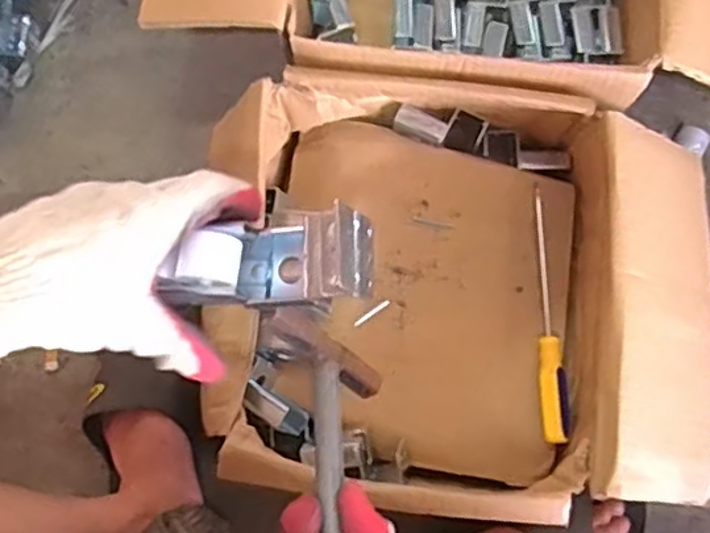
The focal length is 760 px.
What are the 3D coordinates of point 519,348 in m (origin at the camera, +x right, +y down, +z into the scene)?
(0.141, 0.070, 0.646)

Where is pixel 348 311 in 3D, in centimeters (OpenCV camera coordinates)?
(-0.6, 3.8, 65.0)

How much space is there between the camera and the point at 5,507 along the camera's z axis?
0.50 meters

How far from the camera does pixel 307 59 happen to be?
0.66 meters

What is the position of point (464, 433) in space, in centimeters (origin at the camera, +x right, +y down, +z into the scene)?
(9.0, 13.7, 62.3)

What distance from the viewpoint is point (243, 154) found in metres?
0.65

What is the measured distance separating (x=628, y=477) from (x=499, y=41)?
1.388 feet

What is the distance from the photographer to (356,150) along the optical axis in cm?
70.0

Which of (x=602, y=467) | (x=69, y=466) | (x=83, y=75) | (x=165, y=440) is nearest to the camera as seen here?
(x=602, y=467)

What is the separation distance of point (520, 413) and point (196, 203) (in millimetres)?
351

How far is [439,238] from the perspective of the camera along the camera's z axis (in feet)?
2.23

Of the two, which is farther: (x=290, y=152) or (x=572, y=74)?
(x=290, y=152)

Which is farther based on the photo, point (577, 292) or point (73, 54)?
point (73, 54)

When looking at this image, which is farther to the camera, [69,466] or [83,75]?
[83,75]

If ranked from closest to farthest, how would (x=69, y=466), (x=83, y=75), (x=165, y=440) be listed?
(x=165, y=440), (x=69, y=466), (x=83, y=75)

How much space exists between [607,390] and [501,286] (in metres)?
0.14

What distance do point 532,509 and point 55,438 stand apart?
427 mm

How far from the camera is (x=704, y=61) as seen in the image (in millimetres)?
661

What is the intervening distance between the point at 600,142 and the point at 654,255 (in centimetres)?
10.4

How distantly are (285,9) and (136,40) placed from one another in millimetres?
227

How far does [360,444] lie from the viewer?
60.5 cm

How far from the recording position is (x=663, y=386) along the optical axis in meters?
0.59

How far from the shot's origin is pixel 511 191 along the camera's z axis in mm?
686
